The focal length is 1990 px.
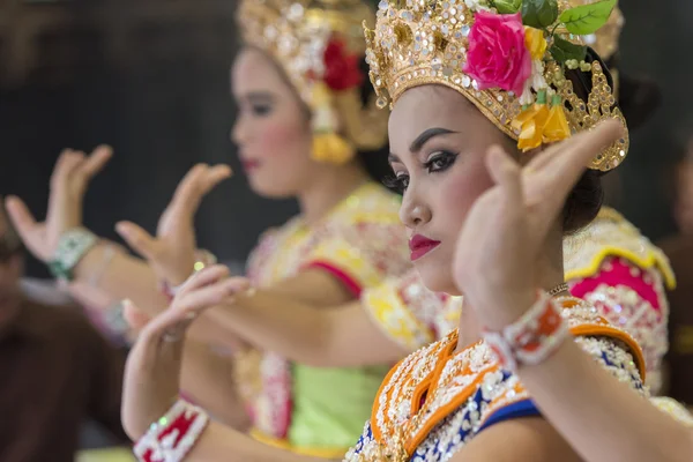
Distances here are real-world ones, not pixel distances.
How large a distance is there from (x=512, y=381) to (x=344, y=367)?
7.40ft

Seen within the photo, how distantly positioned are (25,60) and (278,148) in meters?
2.88

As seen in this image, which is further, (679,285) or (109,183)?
(109,183)

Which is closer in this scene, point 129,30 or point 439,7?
point 439,7

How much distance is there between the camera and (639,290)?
284cm

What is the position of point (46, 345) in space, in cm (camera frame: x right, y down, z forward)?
(-70, 27, 463)

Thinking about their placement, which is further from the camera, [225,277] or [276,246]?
[276,246]

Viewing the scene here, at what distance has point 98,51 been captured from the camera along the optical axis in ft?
22.9

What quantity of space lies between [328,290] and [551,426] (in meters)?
2.34

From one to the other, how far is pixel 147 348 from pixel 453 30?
60 cm

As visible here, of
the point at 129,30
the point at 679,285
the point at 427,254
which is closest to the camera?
the point at 427,254

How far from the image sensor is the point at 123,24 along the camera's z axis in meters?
6.93

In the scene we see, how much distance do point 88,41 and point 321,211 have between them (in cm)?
281

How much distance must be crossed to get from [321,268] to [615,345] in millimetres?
2300

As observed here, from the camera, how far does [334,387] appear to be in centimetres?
404

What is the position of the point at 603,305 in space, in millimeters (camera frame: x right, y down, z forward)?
(358, 104, 2773)

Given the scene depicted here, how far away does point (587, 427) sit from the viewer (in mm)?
1467

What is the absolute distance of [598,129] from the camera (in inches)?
59.4

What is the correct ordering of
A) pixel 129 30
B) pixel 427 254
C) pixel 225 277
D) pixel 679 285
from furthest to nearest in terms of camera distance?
pixel 129 30 → pixel 679 285 → pixel 225 277 → pixel 427 254

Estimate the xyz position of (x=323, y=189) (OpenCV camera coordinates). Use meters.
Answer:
(-0.05, -0.09, 4.39)

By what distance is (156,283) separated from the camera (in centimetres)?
364

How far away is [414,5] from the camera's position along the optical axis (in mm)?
2058

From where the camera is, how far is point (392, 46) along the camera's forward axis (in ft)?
6.87
